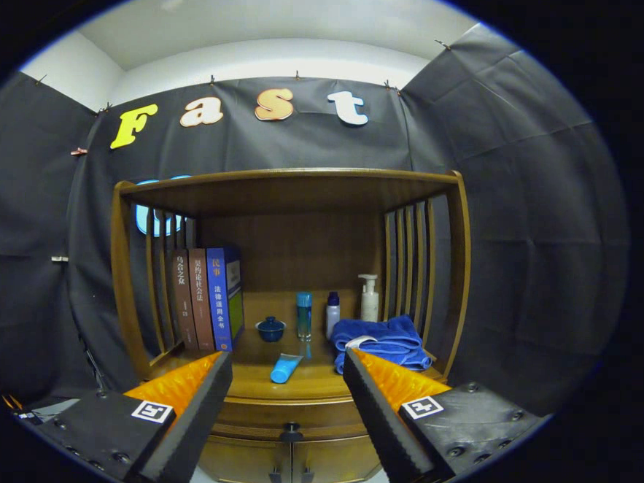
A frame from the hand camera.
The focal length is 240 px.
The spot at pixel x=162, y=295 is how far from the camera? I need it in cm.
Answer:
Approximately 43.1cm.
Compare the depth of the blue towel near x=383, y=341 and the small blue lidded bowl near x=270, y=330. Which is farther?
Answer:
The small blue lidded bowl, by depth.
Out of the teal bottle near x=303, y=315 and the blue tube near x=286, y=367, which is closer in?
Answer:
That's the blue tube.
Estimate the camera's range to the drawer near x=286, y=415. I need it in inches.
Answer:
That's 10.6in.
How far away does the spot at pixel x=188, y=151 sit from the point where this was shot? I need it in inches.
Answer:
Somewhere near 41.3in.
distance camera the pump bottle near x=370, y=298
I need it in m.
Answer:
The camera is 0.589m from the pump bottle near x=370, y=298.
